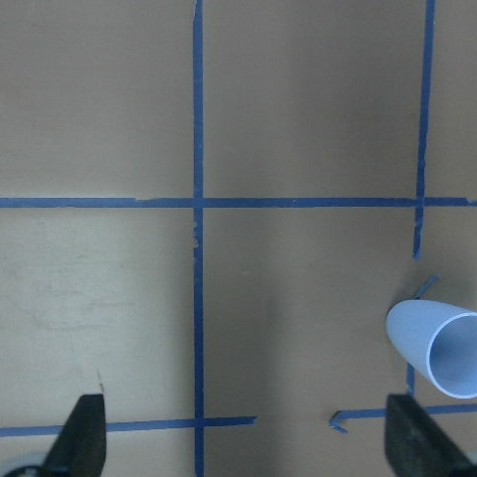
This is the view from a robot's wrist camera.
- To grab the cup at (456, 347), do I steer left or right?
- Right.
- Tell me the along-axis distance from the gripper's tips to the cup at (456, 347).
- ~29 centimetres.
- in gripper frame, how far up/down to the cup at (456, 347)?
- Down by 8 centimetres.
